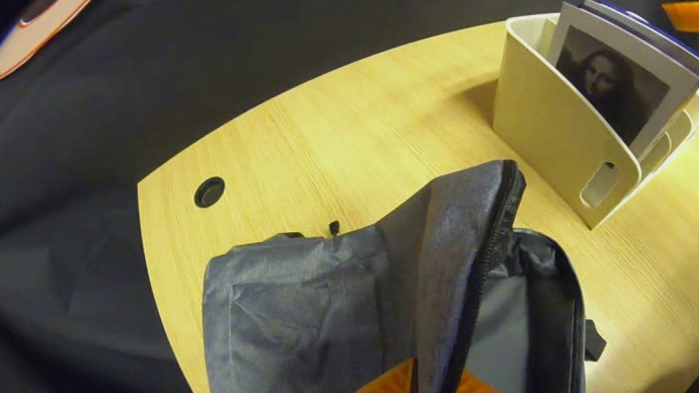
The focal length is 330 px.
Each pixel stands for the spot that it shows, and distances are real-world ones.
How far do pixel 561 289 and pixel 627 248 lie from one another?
0.519 feet

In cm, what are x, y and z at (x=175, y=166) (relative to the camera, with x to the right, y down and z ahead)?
(-30.7, -6.7, 50.1)

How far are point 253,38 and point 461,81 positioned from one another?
0.34 meters

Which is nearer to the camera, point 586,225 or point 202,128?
point 586,225

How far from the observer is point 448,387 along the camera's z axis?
0.09 m

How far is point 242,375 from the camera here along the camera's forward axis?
26.5cm

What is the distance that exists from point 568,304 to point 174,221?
0.51 meters

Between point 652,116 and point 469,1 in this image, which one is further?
point 469,1

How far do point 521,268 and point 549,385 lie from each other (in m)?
0.13

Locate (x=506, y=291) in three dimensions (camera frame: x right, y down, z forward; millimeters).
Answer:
(145, 100, 262)

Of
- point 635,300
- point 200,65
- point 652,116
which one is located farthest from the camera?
point 200,65

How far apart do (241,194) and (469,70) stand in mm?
433

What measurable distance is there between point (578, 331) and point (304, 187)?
35.6 centimetres

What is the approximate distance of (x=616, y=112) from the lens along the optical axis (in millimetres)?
220

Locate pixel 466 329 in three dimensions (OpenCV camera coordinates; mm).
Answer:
(40, 54, 100)

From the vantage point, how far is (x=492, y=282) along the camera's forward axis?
271 millimetres

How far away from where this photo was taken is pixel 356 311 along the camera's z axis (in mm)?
287

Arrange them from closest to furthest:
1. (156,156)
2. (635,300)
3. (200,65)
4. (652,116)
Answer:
(652,116), (635,300), (200,65), (156,156)

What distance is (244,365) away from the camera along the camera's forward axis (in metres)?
0.27

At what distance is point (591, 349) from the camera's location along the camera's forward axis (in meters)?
0.21

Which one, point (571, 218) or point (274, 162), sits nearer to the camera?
point (571, 218)

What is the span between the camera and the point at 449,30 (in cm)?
55.7

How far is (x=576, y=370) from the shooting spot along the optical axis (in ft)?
0.56
